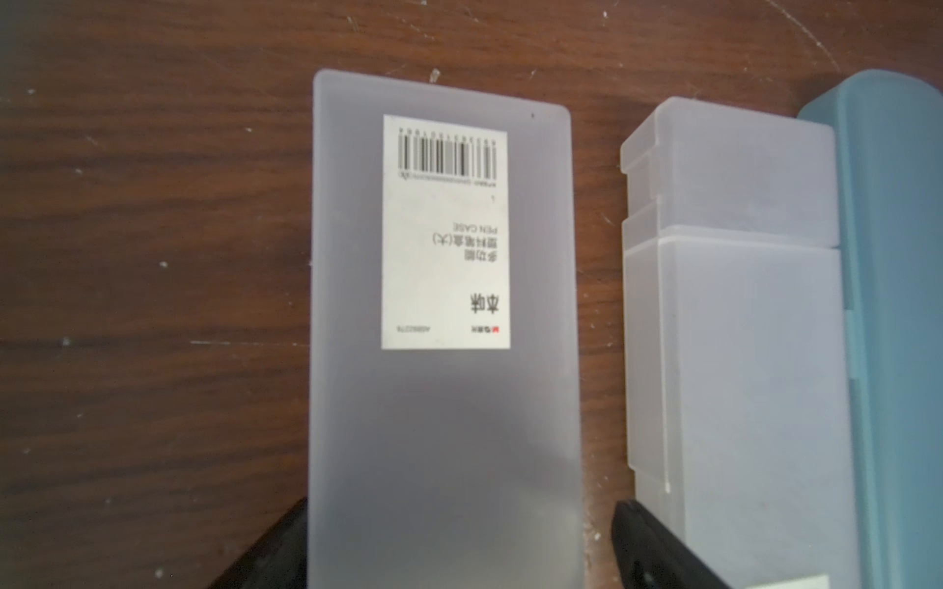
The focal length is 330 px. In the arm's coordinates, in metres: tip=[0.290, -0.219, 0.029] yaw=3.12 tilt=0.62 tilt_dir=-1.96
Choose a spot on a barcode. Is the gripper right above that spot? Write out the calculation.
Barcode: at (443, 154)
Spot straight below the gripper: (462, 484)
Offset right in the picture ≈ -0.012 m
Offset up in the picture ≈ 0.088 m
Picture right, in the arm's axes = (cos(yaw), sin(yaw)) = (cos(3.12), sin(3.12)) = (-1.000, 0.022)
Picture up, in the arm's axes = (-sin(yaw), cos(yaw)) = (-0.022, -1.000)
Move = offset right · picture right + offset up · picture up = -0.012 · (-1.000, 0.022) + 0.088 · (-0.022, -1.000) = (0.010, -0.088) m
New position = tip + move = (0.290, -0.219) + (0.010, -0.088) = (0.300, -0.307) m
Length of the move = √(0.010² + (-0.088)²) = 0.089 m
Lined up (within 0.02 m)? 0.089 ≥ 0.02, so no
